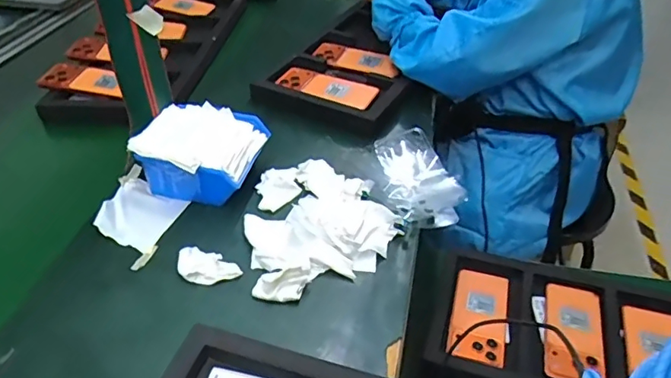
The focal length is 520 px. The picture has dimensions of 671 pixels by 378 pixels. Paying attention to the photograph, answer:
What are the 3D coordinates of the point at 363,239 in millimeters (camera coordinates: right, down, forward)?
(31, 57, 582)

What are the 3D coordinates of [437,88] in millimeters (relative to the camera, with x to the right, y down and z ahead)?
(168, -165, 856)

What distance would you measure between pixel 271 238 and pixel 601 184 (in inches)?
29.08

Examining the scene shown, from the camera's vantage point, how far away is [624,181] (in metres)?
1.87

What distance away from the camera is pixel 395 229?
0.61 m

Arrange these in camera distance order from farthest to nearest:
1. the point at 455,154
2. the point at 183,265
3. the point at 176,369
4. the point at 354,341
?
the point at 455,154 → the point at 183,265 → the point at 354,341 → the point at 176,369

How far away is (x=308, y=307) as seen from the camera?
53.9 centimetres

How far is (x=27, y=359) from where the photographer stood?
478 millimetres

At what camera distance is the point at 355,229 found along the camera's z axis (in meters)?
0.59

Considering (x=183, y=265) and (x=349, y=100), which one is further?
(x=349, y=100)

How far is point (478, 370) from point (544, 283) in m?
0.21

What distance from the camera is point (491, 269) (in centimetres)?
80.9

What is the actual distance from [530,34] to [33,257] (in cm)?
143.9

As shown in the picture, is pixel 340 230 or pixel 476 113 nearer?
pixel 340 230

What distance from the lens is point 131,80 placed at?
2.088ft

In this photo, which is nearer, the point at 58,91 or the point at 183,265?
the point at 183,265

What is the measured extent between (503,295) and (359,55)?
467mm

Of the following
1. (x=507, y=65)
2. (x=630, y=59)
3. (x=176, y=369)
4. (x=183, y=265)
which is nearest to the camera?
(x=176, y=369)

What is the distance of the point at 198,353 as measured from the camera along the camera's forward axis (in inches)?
18.14

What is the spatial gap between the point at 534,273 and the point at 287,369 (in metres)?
0.50

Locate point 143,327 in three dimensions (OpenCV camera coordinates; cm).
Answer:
(-18.5, 13.3, 50.1)

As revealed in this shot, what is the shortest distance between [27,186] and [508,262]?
4.314 ft

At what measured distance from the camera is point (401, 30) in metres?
0.86
